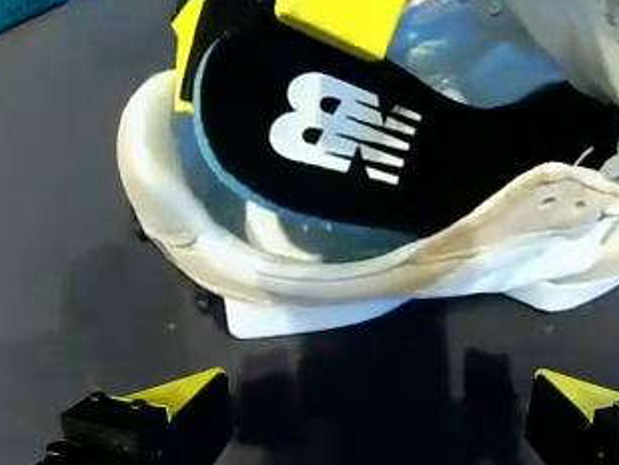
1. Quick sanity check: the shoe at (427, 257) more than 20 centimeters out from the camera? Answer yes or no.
no
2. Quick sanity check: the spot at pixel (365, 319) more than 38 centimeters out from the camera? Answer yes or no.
no
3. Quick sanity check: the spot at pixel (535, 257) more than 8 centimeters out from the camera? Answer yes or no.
yes
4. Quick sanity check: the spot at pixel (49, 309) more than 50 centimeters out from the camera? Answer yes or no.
no
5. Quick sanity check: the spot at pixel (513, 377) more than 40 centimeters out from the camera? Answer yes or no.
no
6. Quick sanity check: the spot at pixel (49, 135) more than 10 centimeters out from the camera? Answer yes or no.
yes
